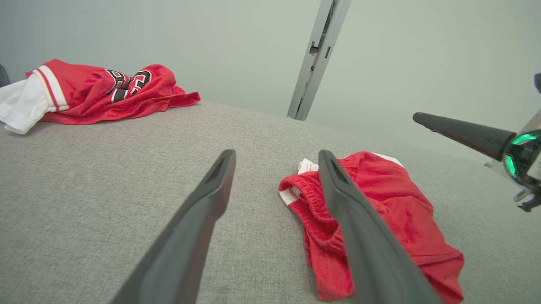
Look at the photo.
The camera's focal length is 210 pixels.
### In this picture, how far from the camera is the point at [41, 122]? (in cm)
26.1 centimetres

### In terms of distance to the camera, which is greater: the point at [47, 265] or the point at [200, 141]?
the point at [200, 141]

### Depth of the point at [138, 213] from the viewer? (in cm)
19.0 centimetres

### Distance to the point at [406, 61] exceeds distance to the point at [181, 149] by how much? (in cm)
40.0 centimetres

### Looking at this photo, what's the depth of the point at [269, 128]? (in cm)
38.0 centimetres

